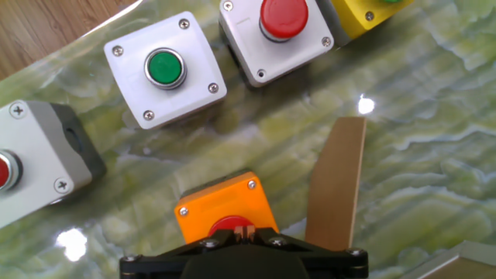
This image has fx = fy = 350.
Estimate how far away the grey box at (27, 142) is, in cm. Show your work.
Physical size: about 7.5 cm
Edges: (9, 104), (55, 201)
Size in pixels = sqrt((55 - 9)^2 + (201 - 104)^2) = 107 px
Depth = focal length * physical size / size in pixels = 350 * 7.5 / 107 = 24.5 cm
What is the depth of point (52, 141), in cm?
25.2
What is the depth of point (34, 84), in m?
0.32
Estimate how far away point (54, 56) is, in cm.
31.9
